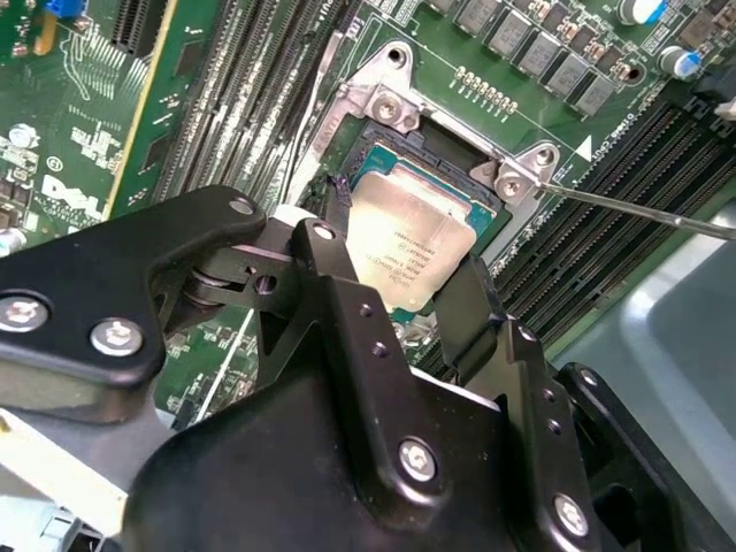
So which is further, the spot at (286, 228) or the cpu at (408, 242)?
the cpu at (408, 242)
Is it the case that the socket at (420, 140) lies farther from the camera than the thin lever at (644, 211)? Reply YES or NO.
YES
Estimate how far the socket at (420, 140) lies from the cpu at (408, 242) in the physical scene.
3.2 cm
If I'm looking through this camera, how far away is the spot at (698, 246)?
15.7 cm
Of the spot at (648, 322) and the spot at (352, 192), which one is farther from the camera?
the spot at (648, 322)
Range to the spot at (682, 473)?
12.7 cm
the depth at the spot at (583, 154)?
14.4 cm
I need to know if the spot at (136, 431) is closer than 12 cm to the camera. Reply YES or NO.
YES
